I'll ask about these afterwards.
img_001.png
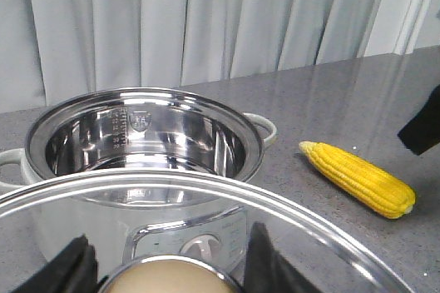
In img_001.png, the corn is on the right.
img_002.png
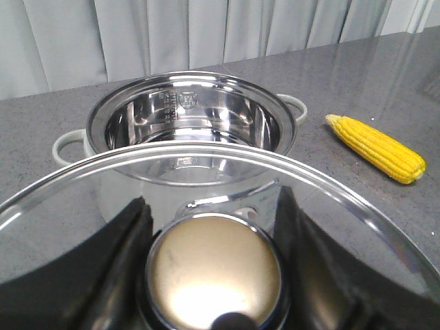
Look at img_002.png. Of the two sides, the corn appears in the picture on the right.
